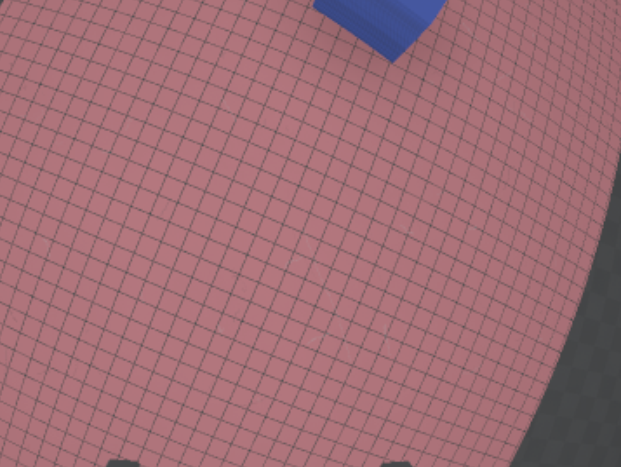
<question>The spot at pixel (491, 466) closer than 10 cm to the lens?</question>
<answer>no</answer>
<question>How far off is the spot at pixel (352, 434) from the spot at pixel (13, 196)?</question>
<answer>The distance separating the spot at pixel (13, 196) and the spot at pixel (352, 434) is roughly 18.7 cm.</answer>
<question>what is distance of the spot at pixel (263, 204) to the camera</question>
<answer>The depth at the spot at pixel (263, 204) is 20.9 cm.</answer>
<question>How much distance lies between the spot at pixel (140, 286) and the spot at pixel (491, 466), point to point?</question>
<answer>The estimated distance from the spot at pixel (491, 466) to the spot at pixel (140, 286) is 19.7 cm.</answer>
<question>Is it more than 30 cm from the camera to the spot at pixel (13, 196)?</question>
<answer>no</answer>
<question>What's the depth to the spot at pixel (140, 286)?</question>
<answer>The picture puts the spot at pixel (140, 286) at a depth of 19.9 cm.</answer>
